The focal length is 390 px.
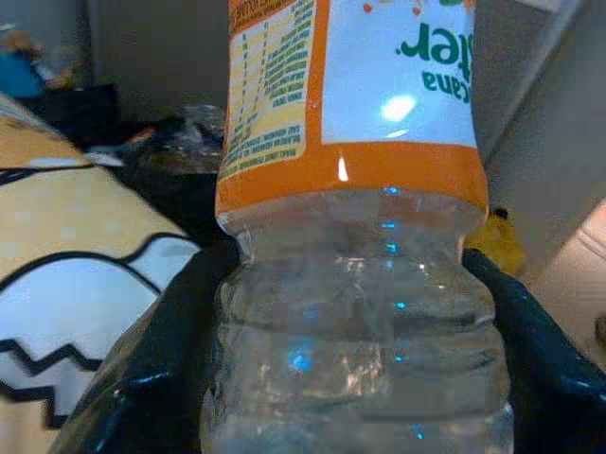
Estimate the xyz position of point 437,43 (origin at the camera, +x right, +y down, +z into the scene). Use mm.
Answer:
(23, -33, 68)

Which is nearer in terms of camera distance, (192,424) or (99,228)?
(192,424)

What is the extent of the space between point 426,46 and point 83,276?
233mm

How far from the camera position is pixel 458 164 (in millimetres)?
68

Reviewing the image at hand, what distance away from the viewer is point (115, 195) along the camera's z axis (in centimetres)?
30.9

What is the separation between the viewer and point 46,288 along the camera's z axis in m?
0.215

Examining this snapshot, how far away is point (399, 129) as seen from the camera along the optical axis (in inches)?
2.56

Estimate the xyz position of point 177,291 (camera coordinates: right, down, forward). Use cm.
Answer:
(-2.3, 1.2, 7.0)

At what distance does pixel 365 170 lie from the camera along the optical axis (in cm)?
6.3

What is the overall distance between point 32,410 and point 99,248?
0.335ft

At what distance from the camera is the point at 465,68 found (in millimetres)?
72

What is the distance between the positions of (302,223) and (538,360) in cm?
4.4

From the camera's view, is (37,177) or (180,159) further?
(180,159)

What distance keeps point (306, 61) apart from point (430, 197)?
0.032 meters

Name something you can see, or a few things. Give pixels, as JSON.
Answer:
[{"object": "bottle", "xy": [351, 236]}]

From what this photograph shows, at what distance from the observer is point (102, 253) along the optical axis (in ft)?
0.819

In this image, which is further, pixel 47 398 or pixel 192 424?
pixel 47 398

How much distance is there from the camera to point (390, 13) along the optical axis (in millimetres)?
67
